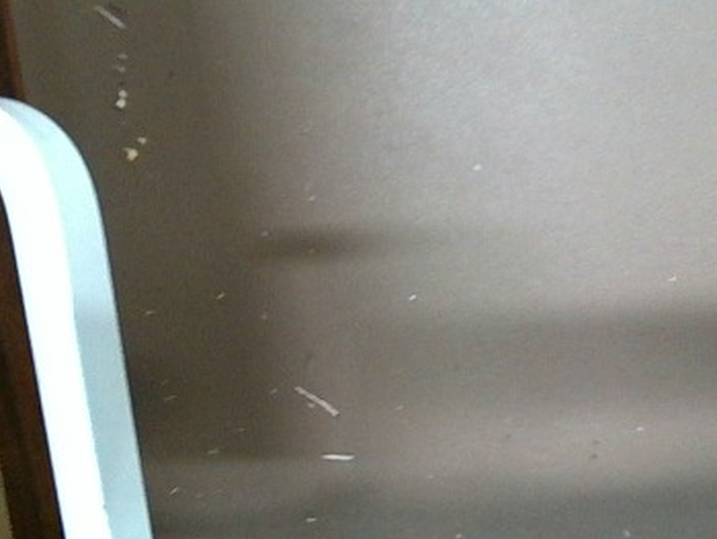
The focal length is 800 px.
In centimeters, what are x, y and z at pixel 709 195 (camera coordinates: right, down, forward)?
(10.6, -2.2, 23.1)

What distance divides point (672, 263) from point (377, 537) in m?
0.14

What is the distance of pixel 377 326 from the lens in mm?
264

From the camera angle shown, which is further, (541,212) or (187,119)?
(187,119)

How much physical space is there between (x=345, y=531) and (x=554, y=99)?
162mm

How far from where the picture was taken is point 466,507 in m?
0.27

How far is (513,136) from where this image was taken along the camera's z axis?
9.63 inches

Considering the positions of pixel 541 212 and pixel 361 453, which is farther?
pixel 361 453

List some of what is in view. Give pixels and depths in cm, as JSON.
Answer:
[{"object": "white handle", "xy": [80, 412], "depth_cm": 12.0}]

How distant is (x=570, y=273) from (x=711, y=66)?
74 millimetres

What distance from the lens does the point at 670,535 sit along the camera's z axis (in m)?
0.25

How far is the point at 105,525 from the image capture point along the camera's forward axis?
0.12 metres

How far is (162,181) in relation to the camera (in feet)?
0.91

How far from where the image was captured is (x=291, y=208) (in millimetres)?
266

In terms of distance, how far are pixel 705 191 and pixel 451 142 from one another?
0.259 feet

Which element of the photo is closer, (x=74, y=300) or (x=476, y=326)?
(x=74, y=300)

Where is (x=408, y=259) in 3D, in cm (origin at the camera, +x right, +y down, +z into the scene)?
(1.7, -0.3, 25.8)

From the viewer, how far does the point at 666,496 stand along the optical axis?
0.25 metres
